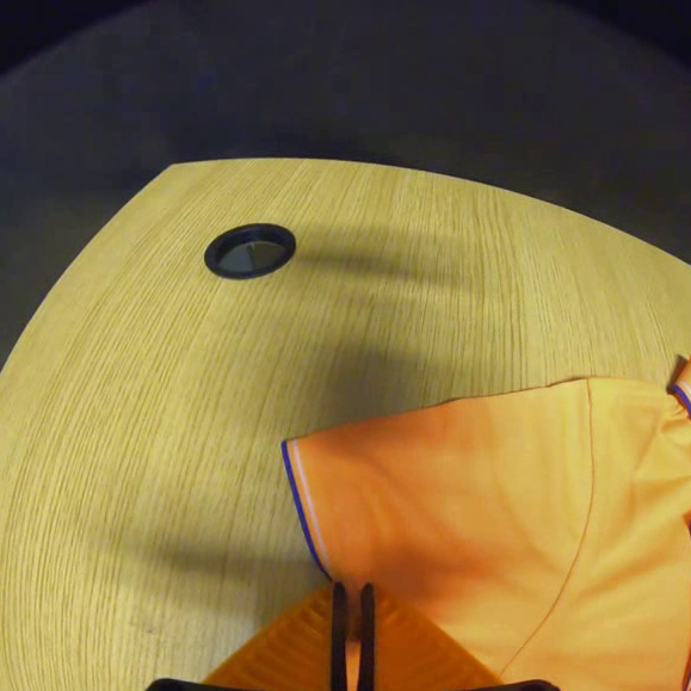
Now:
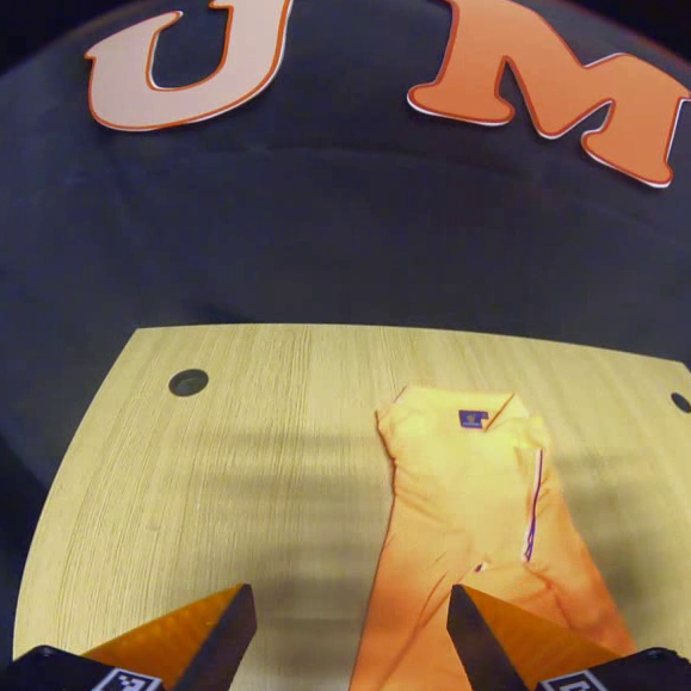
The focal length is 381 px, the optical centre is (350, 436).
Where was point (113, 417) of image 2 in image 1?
[88, 319]
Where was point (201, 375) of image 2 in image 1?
[278, 236]
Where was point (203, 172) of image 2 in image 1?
out of view
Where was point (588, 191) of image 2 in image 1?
out of view
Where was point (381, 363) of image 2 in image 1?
[628, 287]
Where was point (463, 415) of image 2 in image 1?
out of view
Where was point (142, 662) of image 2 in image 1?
on the gripper
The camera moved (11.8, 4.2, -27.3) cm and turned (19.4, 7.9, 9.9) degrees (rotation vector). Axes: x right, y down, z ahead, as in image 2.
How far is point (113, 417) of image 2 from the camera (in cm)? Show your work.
In image 1: (88, 319)
Lens distortion: too large to triangulate
Estimated depth ≈ 46.6 cm
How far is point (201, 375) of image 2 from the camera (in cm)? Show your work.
In image 1: (278, 236)
Lens distortion: too large to triangulate
Estimated depth ≈ 52.8 cm
